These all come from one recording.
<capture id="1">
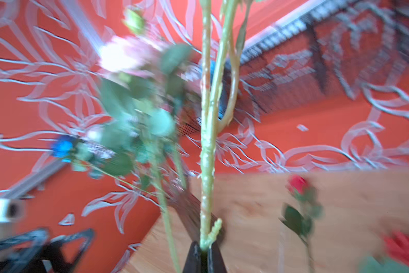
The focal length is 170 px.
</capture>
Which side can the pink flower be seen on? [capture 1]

Left.

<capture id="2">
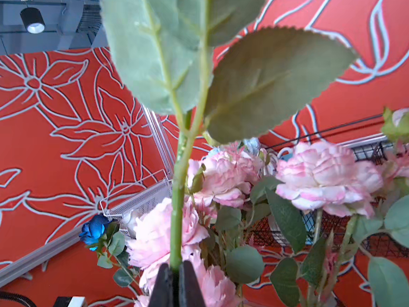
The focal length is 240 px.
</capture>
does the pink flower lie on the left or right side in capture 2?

Right.

